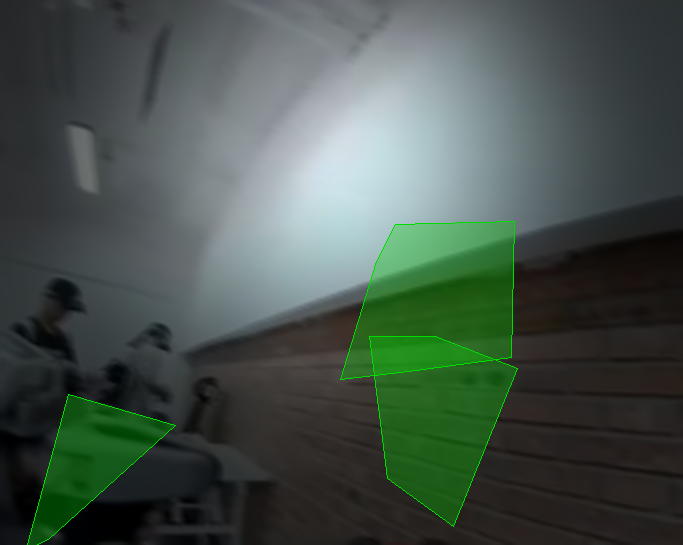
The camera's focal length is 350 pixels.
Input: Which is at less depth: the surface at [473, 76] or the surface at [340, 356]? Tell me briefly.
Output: The surface at [473, 76] is nearer the lens.
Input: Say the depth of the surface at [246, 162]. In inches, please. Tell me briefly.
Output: About 132.2 inches from the camera.
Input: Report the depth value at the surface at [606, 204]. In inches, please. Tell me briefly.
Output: Depth: 16.7 inches.
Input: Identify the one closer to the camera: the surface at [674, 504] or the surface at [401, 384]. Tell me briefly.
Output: Going with the surface at [674, 504].
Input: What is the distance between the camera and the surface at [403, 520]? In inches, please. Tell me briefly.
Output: The camera is 26.7 inches from the surface at [403, 520].
